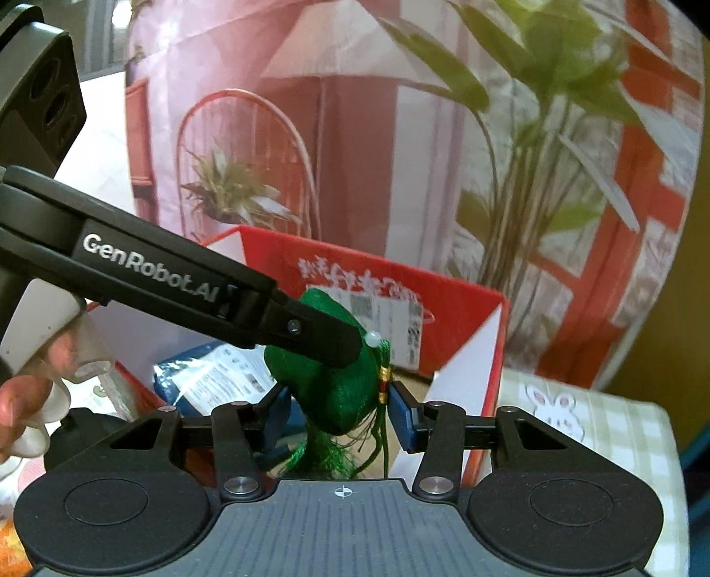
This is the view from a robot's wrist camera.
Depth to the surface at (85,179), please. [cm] 83.7 centimeters
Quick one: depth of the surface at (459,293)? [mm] 291 millimeters
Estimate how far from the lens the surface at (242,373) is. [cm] 28.7 centimeters
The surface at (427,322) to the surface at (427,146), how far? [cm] 23.7 centimeters
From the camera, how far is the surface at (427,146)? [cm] 38.5 centimeters
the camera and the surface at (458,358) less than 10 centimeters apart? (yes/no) no
